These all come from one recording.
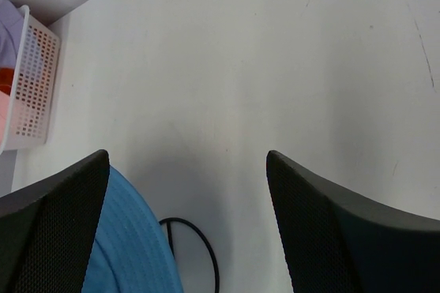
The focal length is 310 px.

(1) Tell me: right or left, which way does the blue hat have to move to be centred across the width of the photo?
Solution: right
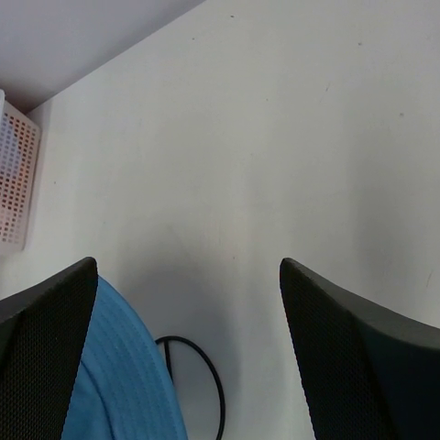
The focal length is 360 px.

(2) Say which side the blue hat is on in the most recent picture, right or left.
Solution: left
